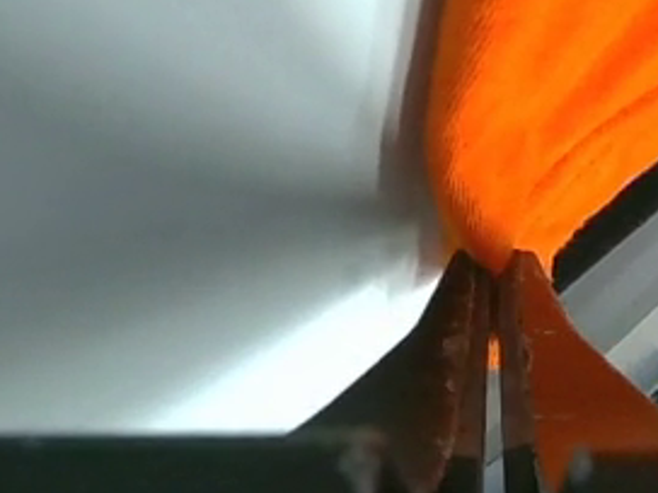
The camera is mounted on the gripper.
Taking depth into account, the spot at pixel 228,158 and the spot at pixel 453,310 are 3 centimeters apart.
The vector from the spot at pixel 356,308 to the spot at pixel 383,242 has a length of 2 centimeters.
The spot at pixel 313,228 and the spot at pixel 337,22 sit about 4 centimeters from each other.
